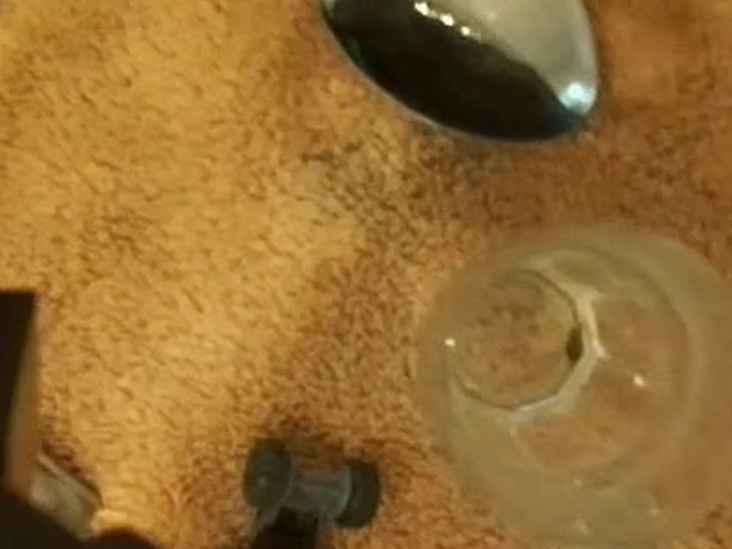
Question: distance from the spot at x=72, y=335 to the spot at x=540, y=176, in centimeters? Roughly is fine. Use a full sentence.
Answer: Taking depth into account, the spot at x=72, y=335 and the spot at x=540, y=176 are 10 cm apart.

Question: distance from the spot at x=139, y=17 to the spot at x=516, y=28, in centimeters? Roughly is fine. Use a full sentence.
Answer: Taking depth into account, the spot at x=139, y=17 and the spot at x=516, y=28 are 8 cm apart.

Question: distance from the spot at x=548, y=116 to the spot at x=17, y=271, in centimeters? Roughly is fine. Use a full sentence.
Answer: Taking depth into account, the spot at x=548, y=116 and the spot at x=17, y=271 are 11 cm apart.

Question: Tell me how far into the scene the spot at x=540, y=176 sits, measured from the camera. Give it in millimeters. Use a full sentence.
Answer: From the viewpoint of this photo, the spot at x=540, y=176 is 283 mm away.

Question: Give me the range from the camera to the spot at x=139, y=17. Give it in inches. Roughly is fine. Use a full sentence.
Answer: The range from the camera to the spot at x=139, y=17 is 11 in.

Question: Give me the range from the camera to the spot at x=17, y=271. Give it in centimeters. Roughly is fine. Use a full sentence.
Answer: The range from the camera to the spot at x=17, y=271 is 27 cm.

